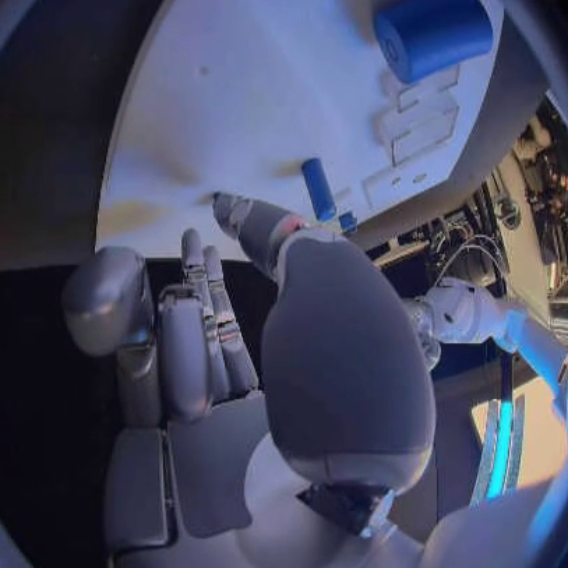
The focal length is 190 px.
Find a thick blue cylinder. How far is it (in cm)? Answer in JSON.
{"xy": [323, 200], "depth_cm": 11.9}
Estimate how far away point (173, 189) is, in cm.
11.8
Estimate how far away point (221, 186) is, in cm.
13.7
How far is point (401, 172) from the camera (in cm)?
17.3
